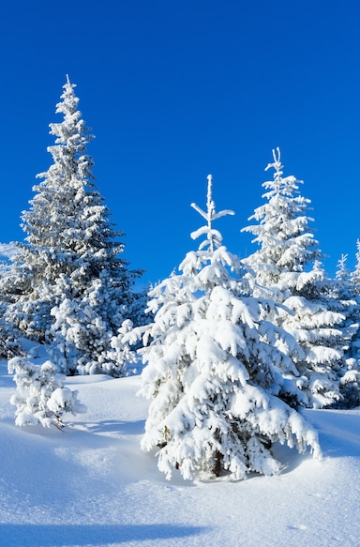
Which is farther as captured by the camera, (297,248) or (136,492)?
(297,248)

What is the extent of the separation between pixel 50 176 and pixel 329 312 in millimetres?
16096

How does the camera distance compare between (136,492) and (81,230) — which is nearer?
(136,492)

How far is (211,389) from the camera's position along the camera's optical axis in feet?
21.1

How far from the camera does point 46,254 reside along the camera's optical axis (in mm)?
20114

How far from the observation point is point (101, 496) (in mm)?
5834

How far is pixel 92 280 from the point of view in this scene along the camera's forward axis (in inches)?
800

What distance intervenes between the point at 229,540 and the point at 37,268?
62.2ft

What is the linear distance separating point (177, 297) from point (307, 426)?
9.47 ft

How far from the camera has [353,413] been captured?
11192 mm

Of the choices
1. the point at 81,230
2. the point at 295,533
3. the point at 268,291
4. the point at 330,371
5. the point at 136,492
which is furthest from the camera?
the point at 81,230

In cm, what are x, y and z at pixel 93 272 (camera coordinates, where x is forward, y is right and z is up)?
(2150, -443, 5)

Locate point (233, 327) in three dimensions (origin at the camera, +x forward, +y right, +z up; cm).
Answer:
(638, 82, -82)

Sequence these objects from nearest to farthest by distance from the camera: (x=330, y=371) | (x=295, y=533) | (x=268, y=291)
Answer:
(x=295, y=533)
(x=268, y=291)
(x=330, y=371)

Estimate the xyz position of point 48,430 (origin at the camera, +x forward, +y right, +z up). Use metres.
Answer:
(7.89, -2.46, -2.92)

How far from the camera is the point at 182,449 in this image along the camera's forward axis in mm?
6157

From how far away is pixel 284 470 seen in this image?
6727 millimetres

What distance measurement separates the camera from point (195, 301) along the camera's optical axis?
7154 mm

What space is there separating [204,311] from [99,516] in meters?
3.30

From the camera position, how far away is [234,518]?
5224 mm

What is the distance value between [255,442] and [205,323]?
2.04 metres

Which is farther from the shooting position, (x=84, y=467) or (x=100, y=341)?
(x=100, y=341)

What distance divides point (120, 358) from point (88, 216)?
8485mm
